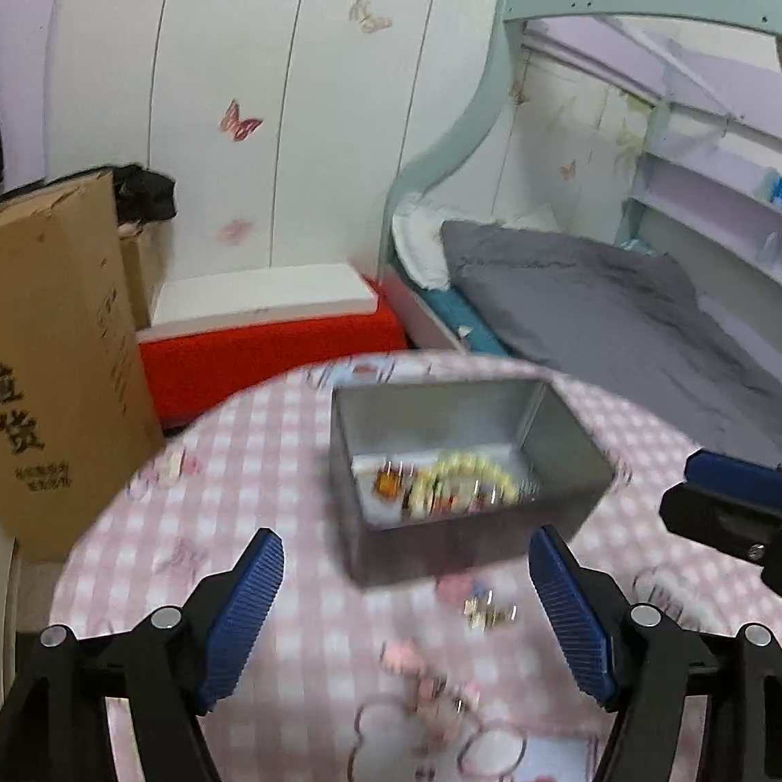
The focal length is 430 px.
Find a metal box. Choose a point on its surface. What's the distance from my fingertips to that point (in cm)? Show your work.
Where the fingertips would meet: at (405, 532), depth ~ 13.1 cm
Metal box: at (515, 422), depth ~ 29.3 cm
Ahead = object depth - fingertip depth = 29.3 - 13.1 = 16.2 cm
Right of the fingertips ~ 7.7 cm
Down from the fingertips ~ -3.4 cm
Straight-line distance = sqrt(ahead**2 + right**2 + down**2) = sqrt(16.2**2 + 7.7**2 + (-3.4)**2) = 18.3 cm
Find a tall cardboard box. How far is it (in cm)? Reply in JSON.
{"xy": [69, 388], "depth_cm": 56.2}
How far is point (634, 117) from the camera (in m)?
1.249
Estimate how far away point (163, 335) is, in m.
0.951
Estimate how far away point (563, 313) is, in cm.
99.3
